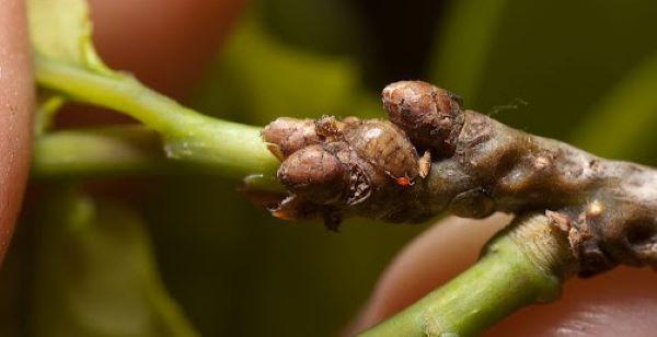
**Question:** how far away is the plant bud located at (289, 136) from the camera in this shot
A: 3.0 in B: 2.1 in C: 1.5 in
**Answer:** A

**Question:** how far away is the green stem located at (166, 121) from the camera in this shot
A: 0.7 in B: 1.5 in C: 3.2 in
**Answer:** C

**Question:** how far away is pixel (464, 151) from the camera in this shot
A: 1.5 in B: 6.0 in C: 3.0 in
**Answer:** C

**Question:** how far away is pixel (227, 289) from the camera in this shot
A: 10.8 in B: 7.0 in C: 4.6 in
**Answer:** C

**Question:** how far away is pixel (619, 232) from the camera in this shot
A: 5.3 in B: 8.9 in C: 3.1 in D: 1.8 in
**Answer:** C

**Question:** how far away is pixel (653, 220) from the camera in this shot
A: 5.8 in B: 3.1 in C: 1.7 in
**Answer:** B

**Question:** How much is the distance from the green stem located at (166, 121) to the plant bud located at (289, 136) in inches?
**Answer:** 0.3 in

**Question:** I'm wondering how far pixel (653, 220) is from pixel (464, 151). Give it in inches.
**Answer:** 0.4 in

